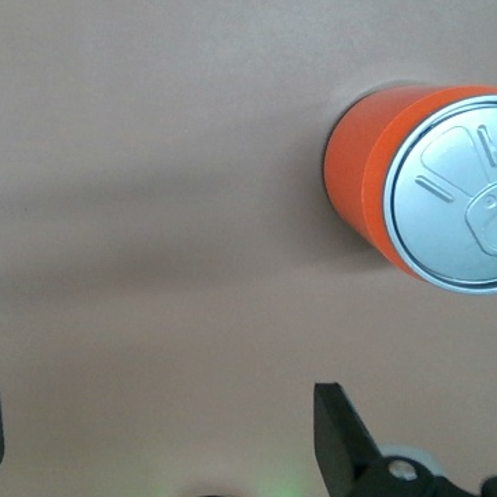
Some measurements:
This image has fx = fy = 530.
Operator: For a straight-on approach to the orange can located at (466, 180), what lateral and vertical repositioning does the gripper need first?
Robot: right: 23.0 centimetres, then up: 4.5 centimetres
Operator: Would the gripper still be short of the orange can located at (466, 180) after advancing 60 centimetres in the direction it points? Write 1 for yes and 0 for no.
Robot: 0
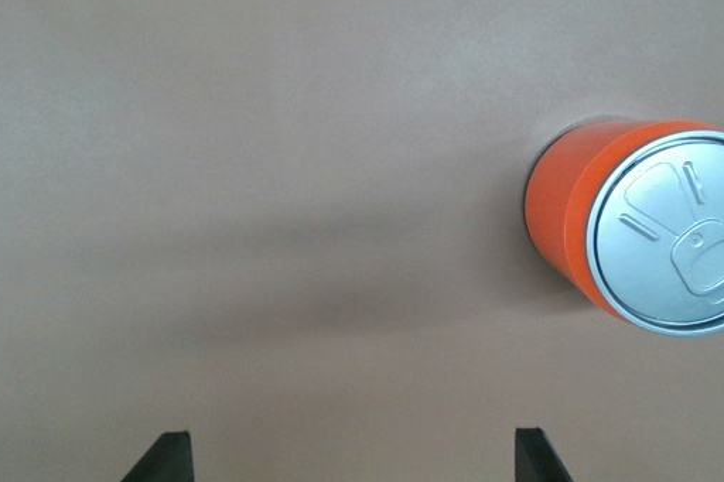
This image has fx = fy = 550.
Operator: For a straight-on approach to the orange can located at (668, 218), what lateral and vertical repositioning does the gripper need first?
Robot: right: 22.7 centimetres, then up: 4.5 centimetres
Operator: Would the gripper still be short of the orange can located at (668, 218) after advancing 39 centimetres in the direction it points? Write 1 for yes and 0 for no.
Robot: 0
